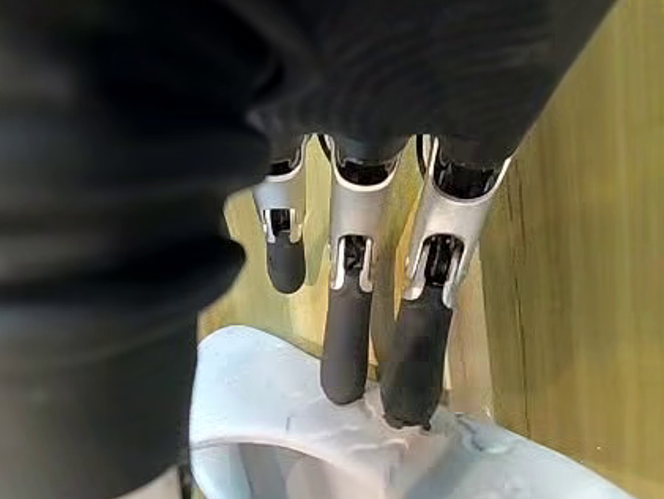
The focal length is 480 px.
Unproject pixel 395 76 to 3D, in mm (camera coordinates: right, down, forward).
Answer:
(8, -23, 66)

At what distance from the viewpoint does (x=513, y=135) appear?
87mm

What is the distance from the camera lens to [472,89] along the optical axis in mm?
72

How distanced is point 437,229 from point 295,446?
74 mm

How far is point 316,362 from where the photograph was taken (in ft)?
0.556

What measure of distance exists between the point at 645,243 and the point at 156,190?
239 millimetres

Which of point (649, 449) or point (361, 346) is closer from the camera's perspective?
point (361, 346)

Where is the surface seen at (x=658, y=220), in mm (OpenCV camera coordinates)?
(146, -12, 220)

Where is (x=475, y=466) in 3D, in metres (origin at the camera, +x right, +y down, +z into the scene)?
(0.036, 0.054, 0.114)

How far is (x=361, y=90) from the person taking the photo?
6.9 cm

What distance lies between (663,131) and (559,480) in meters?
0.172

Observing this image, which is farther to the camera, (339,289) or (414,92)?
(339,289)

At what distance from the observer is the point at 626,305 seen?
233 millimetres

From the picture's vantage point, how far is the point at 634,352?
0.234 m

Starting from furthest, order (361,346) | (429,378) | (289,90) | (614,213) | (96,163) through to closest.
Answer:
1. (614,213)
2. (361,346)
3. (429,378)
4. (289,90)
5. (96,163)

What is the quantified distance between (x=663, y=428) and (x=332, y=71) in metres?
0.257

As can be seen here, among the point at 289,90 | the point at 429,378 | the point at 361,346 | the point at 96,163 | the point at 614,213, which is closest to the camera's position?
the point at 96,163

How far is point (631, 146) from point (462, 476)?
179 millimetres

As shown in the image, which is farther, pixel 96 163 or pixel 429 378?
pixel 429 378

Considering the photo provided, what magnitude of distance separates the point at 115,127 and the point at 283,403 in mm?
124

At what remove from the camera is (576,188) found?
23.9cm

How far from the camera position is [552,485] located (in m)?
0.106

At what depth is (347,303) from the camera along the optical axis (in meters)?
0.144
